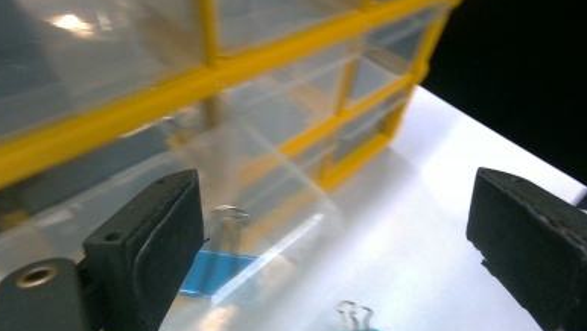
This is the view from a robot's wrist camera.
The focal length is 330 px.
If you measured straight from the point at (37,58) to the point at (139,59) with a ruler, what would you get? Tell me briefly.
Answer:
Just about 3.4 cm.
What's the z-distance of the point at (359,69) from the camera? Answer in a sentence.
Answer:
That's 26.9 cm.
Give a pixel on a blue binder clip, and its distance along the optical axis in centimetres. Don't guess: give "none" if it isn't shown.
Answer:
(212,272), 18.2 cm
